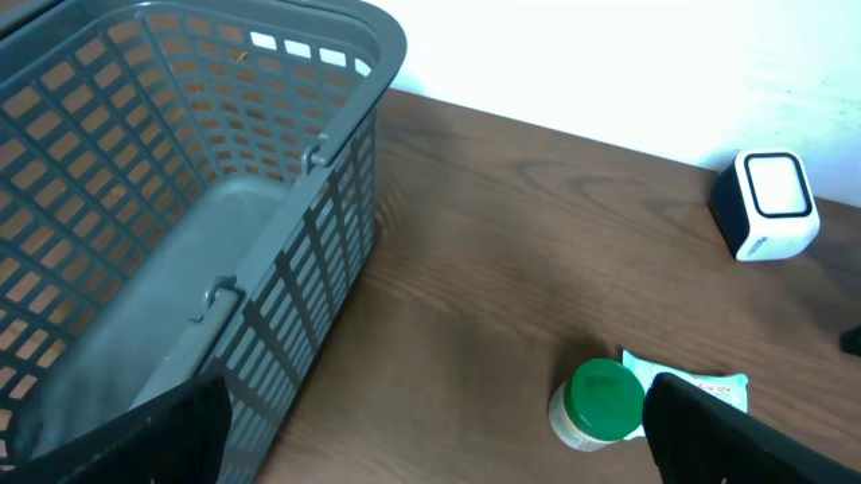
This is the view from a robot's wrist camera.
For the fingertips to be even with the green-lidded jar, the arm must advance 20.4 centimetres.
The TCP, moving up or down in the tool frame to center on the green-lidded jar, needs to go 21.6 centimetres down.
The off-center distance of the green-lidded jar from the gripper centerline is 14.0 centimetres to the right.
